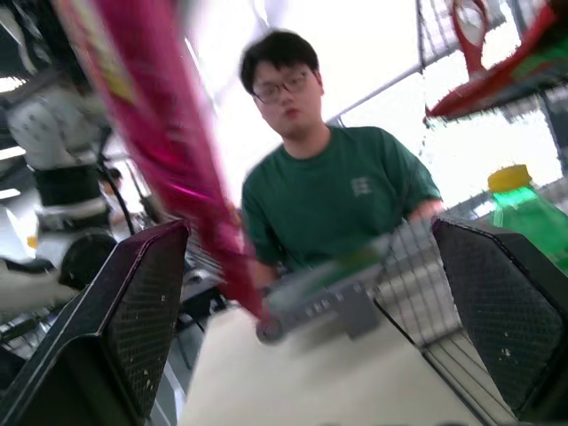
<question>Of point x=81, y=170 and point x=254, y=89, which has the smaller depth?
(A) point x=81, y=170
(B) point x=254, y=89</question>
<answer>A</answer>
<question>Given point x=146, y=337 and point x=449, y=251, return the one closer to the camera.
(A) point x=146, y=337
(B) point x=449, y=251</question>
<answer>A</answer>
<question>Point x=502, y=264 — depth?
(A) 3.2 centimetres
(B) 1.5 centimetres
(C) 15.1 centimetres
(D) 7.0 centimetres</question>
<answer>D</answer>
